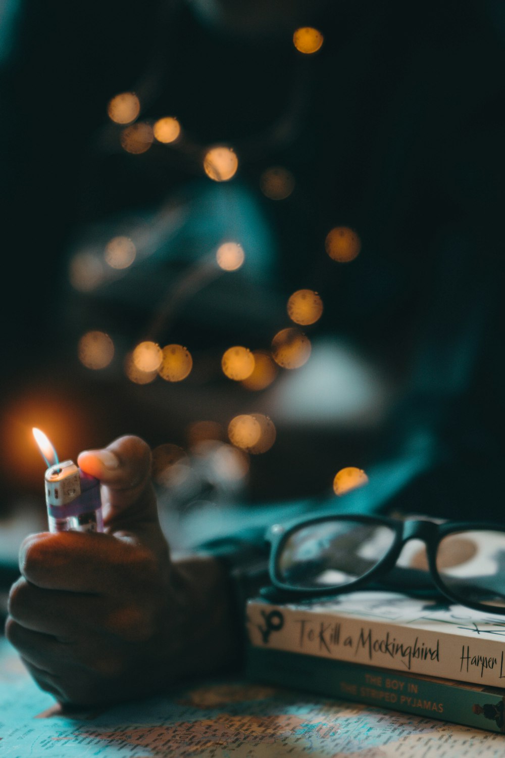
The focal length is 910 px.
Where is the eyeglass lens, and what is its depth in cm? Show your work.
Position in the image: (332, 553)
Edges: (276, 569), (393, 536)
Span in the image = √((393 - 276)² + (569 - 536)²) = 122 px
True span ≈ 5.7 cm
Depth = focal length × true span / span in the image = 910 × 5.7 / 122 = 42.5 cm
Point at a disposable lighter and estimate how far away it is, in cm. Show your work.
Position in the image: (69, 492)
Edges: (36, 428), (88, 530)
Span in the image = √((88 - 36)² + (530 - 428)²) = 114 px
True span ≈ 4.6 cm
Depth = focal length × true span / span in the image = 910 × 4.6 / 114 = 36.7 cm
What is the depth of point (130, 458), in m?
0.374
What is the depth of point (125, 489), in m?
0.381
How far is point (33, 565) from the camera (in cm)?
34.8
